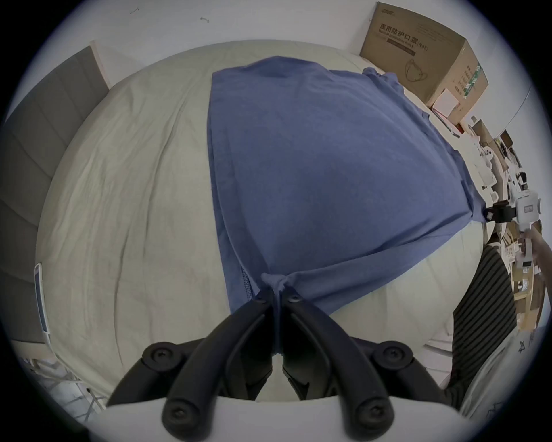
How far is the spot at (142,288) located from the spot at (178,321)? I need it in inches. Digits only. 1.9
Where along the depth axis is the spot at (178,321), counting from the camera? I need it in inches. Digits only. 4.2
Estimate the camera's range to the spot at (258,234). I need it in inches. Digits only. 5.6
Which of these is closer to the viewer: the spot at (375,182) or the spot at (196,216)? spot at (196,216)
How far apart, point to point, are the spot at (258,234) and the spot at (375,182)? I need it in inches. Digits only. 5.9
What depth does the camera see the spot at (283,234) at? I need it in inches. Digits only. 5.6
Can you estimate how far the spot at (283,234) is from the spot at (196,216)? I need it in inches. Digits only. 3.2
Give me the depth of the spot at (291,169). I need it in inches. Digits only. 6.5
